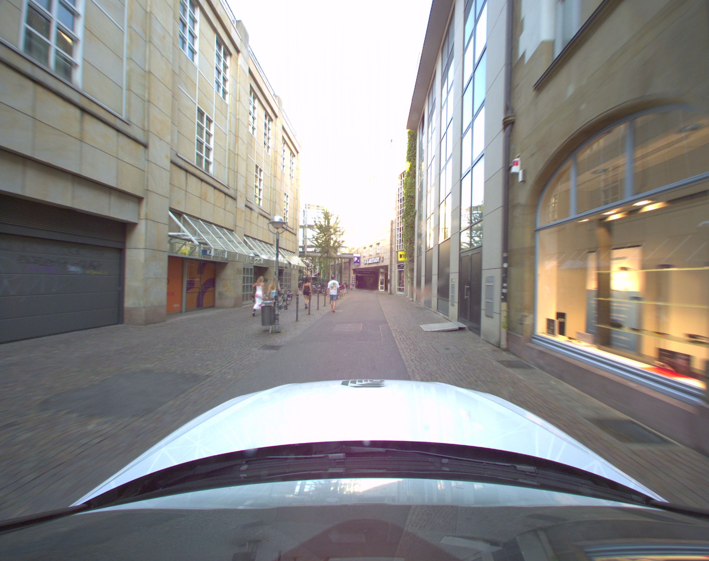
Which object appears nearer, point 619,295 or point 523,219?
point 619,295

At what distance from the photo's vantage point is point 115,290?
8013mm

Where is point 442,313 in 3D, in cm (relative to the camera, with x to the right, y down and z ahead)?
(342, 140, 1088)

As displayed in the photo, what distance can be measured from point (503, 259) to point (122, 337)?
9305mm

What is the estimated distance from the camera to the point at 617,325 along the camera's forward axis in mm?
3794

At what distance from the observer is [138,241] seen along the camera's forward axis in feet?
26.8

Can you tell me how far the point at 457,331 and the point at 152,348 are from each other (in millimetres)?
7670

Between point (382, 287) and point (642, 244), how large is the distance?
3428 centimetres

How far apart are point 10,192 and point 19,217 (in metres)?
0.67

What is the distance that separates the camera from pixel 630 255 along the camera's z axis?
4.59 m

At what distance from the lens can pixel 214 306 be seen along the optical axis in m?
13.4

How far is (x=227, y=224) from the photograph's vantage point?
12722 millimetres

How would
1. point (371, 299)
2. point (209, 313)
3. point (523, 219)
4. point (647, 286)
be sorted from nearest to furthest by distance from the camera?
point (647, 286) → point (523, 219) → point (209, 313) → point (371, 299)

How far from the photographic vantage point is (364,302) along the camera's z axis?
61.8ft

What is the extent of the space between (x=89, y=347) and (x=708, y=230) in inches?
385

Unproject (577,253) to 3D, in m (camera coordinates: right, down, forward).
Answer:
(4.55, -0.53, 5.54)

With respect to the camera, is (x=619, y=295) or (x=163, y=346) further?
(x=163, y=346)

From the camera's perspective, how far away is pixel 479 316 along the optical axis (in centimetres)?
708

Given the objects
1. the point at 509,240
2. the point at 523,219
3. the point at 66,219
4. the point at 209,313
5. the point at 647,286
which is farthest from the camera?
the point at 209,313

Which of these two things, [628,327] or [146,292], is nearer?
[628,327]

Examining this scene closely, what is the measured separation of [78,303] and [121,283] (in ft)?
4.18

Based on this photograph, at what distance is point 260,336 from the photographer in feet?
24.4

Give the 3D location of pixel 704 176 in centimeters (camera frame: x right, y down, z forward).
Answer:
(313, -92, 240)
